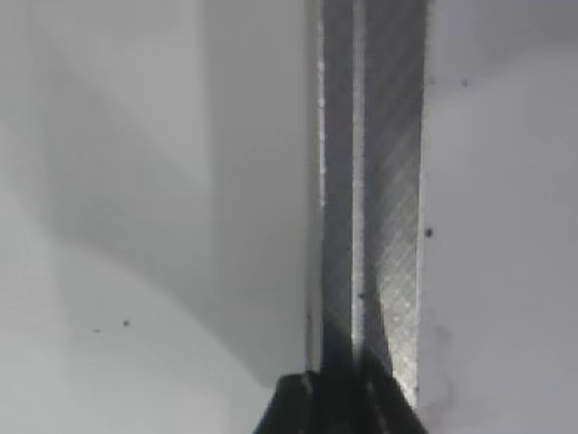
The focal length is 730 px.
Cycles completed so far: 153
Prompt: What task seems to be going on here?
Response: A dark gripper or tool seems to be positioned over a metal strip, though the exact task isn't clear.

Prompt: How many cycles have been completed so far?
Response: 153 cycles

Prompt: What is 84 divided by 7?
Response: 12

Prompt: Find the depth of the surface at (396, 11).
Response: 112 mm

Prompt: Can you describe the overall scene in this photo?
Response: A blurry close-up shows a long metallic strip running vertically between two pale, smooth surfaces. Soft shadows and a few small dark specks mark the pale areas. A dark object pokes in from the bottom edge, over the lower end of the strip.

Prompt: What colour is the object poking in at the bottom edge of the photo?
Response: Black

Prompt: Find the distance between the surface at (263, 82) and the camera.
Response: 119 mm

Prompt: Quick one: depth of the point located at (372, 131)?
Response: 114 mm

